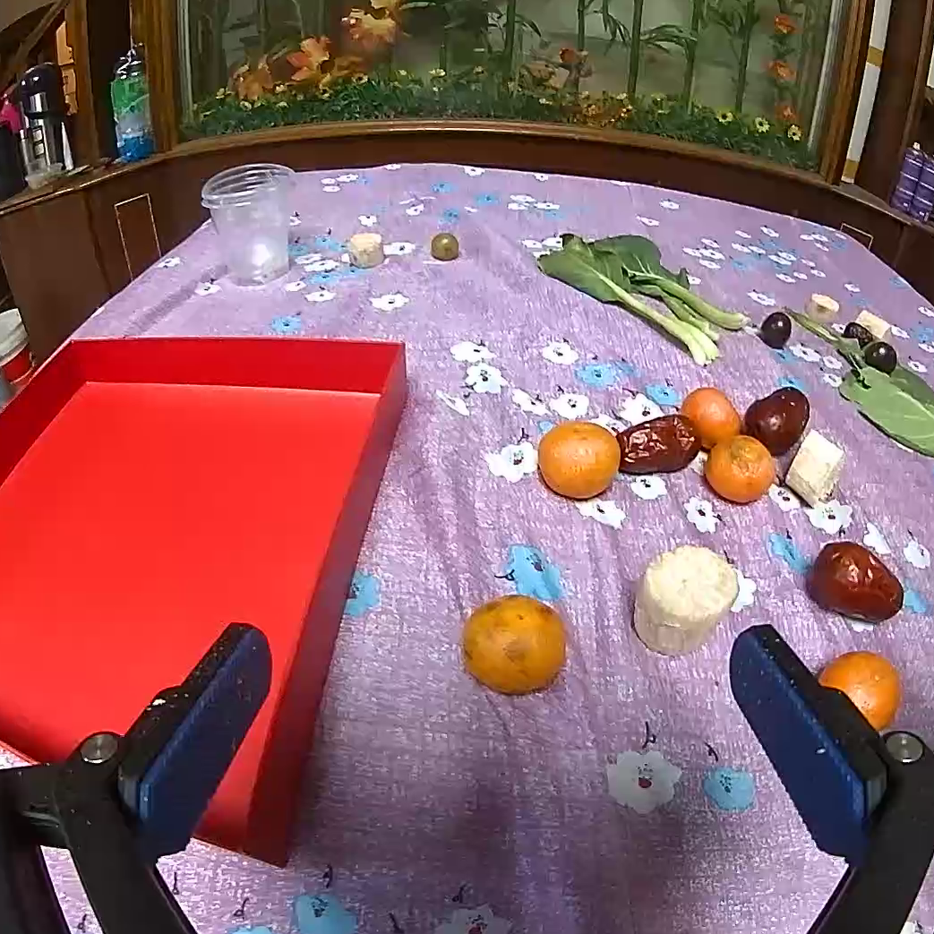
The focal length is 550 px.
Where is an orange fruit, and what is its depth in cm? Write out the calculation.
Location: (515, 638)
Edge pixels: (462, 644), (565, 644)
Apparent span = 565 − 462 = 103 px
Actual span ≈ 3.2 cm
Depth = focal length × actual span / apparent span = 550 × 3.2 / 103 = 17.1 cm
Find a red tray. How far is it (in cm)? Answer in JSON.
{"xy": [157, 492], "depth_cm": 22.6}
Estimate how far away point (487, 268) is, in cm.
41.8
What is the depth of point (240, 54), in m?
0.987
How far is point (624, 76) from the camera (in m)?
1.103
